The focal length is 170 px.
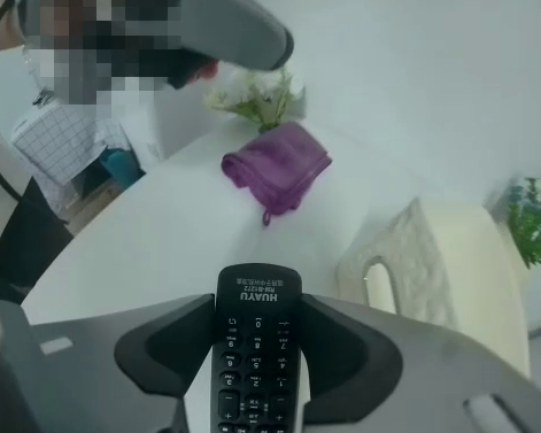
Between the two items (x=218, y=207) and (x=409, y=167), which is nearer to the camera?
(x=218, y=207)

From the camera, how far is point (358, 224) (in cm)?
20.1

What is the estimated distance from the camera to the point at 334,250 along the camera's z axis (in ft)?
0.582

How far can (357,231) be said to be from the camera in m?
0.195

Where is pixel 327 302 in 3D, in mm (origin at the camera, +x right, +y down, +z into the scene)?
(29, 43, 80)

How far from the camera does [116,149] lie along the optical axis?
975 millimetres

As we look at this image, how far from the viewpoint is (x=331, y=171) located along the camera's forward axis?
245 mm

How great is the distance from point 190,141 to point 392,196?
67.8 cm

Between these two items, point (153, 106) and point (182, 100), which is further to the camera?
point (153, 106)

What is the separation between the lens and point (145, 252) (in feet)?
0.475

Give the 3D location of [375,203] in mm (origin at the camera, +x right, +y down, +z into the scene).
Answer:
(146, -17, 224)

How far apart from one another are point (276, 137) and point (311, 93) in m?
0.163

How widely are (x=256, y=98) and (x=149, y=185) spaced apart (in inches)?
7.31

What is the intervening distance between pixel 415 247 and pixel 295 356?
0.091 m

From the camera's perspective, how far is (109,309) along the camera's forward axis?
0.109 m

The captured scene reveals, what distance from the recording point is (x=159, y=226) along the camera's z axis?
0.162m

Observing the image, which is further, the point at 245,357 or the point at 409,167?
the point at 409,167

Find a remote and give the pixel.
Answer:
(254, 404)
